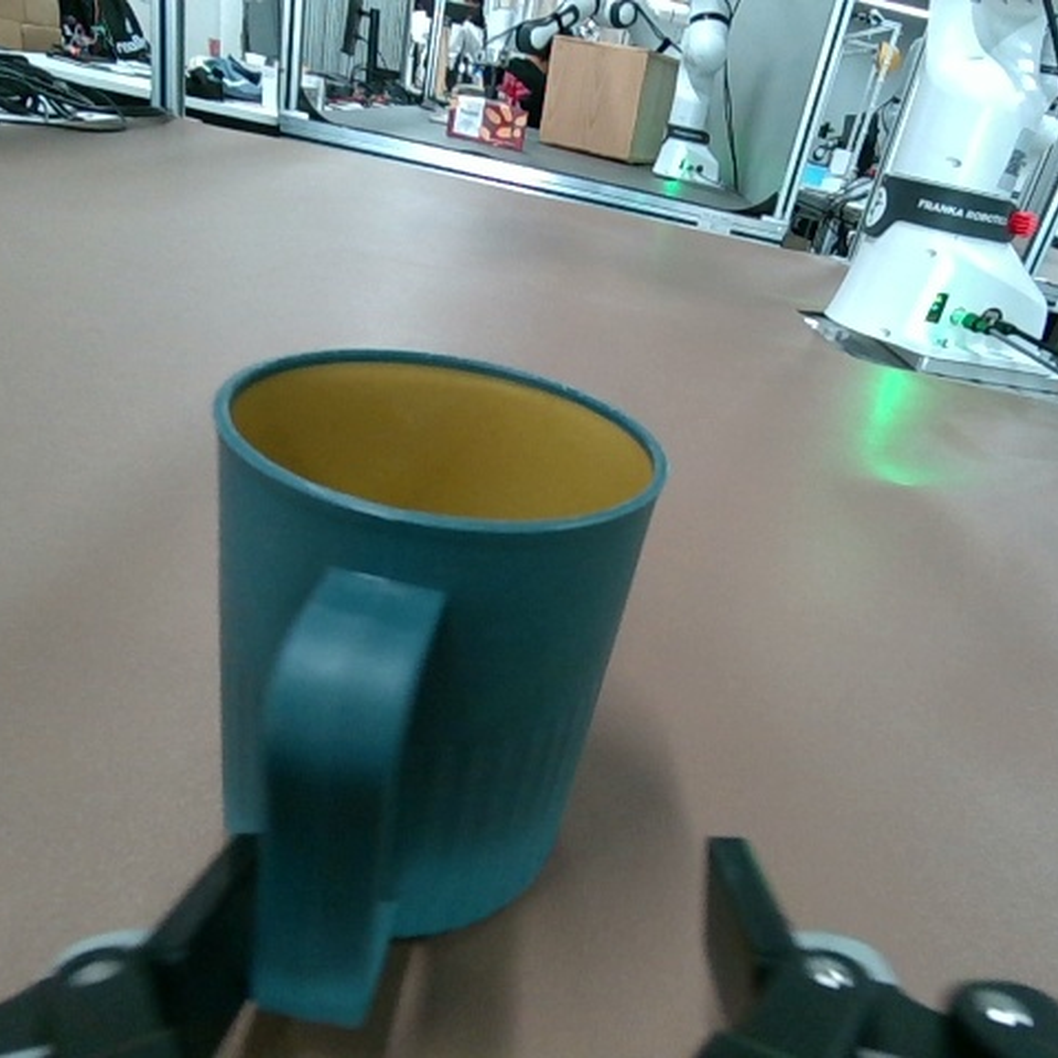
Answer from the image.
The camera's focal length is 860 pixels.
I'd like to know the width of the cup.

69 millimeters.

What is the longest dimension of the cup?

118 millimeters.

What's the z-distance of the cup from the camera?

192 millimeters.

